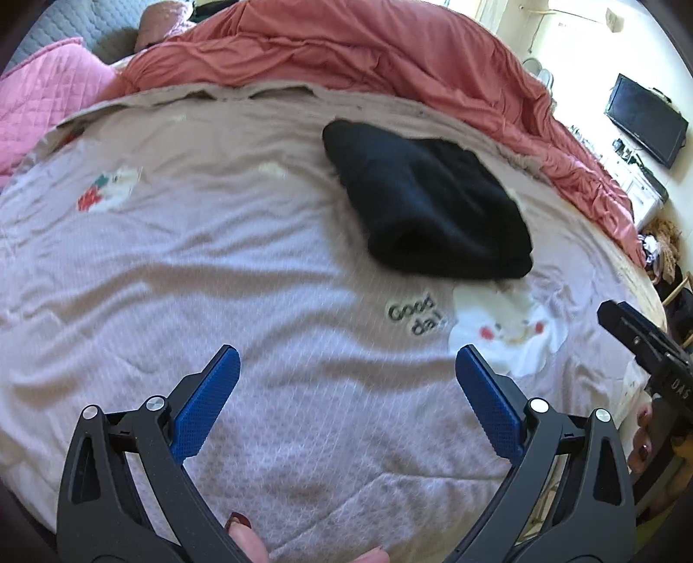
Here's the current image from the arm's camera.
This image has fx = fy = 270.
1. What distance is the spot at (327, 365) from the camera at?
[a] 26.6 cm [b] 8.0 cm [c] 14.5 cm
[c] 14.5 cm
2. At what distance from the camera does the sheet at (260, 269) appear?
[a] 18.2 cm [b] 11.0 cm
[a] 18.2 cm
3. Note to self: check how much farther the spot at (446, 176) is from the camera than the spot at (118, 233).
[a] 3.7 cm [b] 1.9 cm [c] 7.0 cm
[c] 7.0 cm
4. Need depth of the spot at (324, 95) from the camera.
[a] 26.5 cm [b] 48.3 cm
[b] 48.3 cm
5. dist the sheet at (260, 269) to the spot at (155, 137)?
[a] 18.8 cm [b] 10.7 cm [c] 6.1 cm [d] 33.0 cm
[d] 33.0 cm
